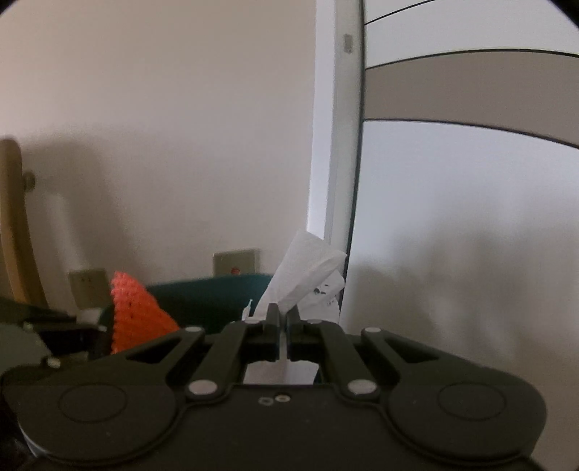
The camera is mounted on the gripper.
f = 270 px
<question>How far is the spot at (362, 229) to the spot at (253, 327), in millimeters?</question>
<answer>approx. 380 mm</answer>
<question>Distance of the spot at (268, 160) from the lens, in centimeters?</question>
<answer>approx. 45.4 cm</answer>
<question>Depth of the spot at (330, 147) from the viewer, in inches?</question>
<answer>approx. 16.8 in</answer>
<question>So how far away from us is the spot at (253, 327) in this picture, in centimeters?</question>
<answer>approx. 9.7 cm</answer>
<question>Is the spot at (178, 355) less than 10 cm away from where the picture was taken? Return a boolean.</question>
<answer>true</answer>
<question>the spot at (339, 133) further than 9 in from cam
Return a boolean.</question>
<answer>true</answer>
